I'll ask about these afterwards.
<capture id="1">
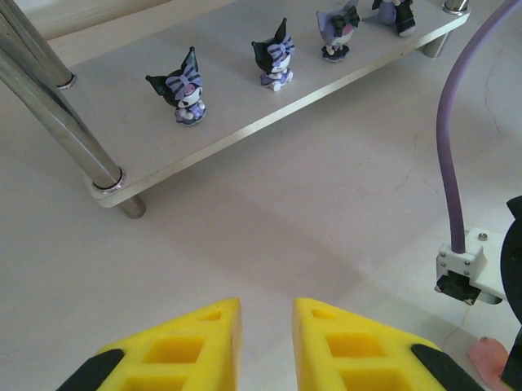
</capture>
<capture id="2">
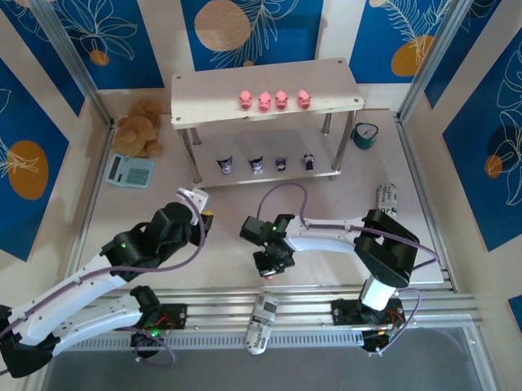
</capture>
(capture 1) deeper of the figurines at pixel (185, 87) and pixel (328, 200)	pixel (328, 200)
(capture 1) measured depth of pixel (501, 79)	431 millimetres
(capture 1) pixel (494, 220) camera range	331 millimetres
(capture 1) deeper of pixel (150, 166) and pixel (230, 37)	pixel (230, 37)
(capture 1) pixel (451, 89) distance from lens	188 millimetres
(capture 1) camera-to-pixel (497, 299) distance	203 millimetres
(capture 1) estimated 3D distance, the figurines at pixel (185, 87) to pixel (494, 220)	337 millimetres
